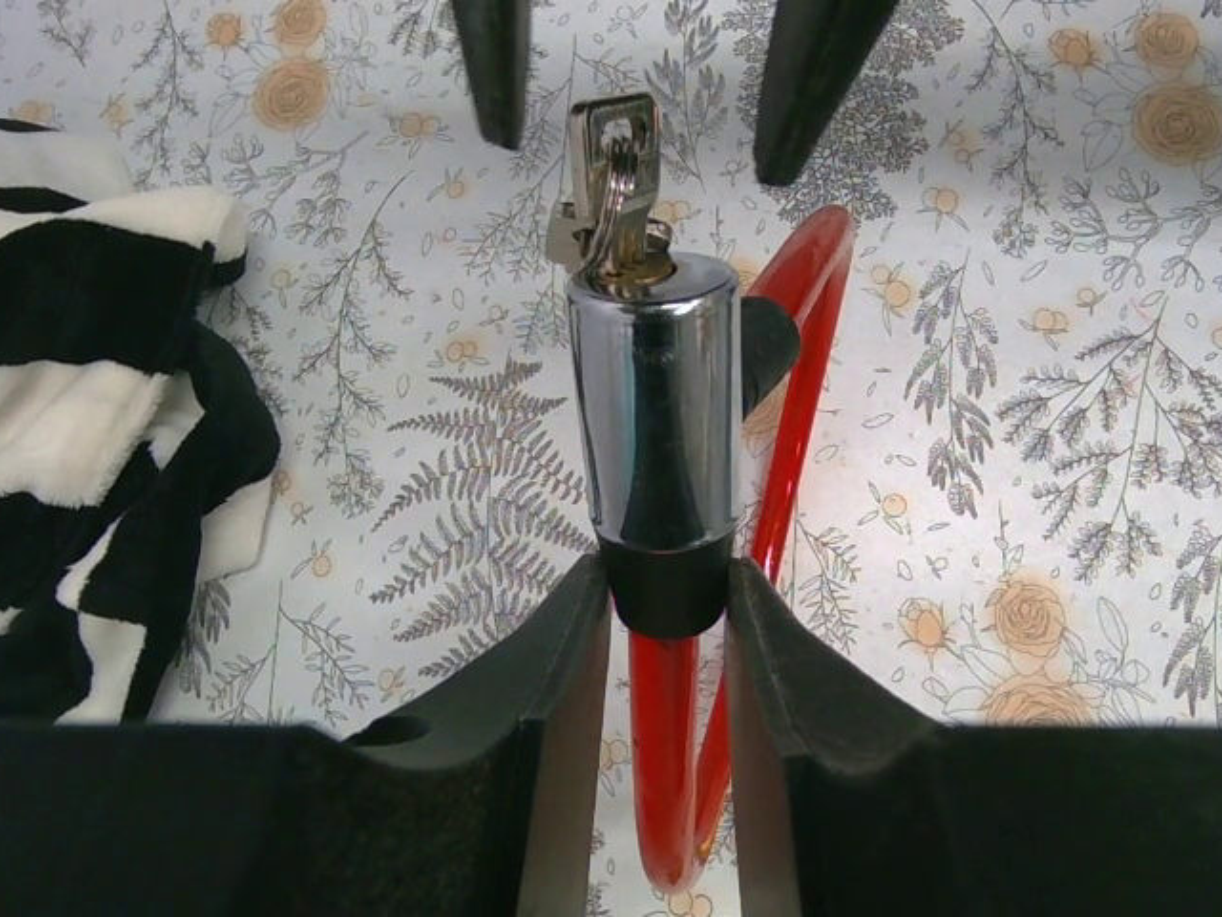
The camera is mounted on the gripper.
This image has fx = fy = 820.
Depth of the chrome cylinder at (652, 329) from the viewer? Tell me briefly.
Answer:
The chrome cylinder at (652, 329) appears at a camera distance of 108 mm.
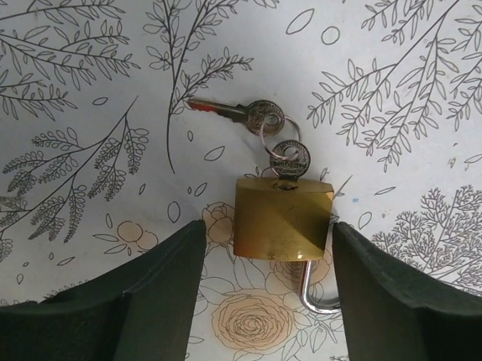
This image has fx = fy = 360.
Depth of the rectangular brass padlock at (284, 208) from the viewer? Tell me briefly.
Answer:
The rectangular brass padlock at (284, 208) appears at a camera distance of 134 mm.
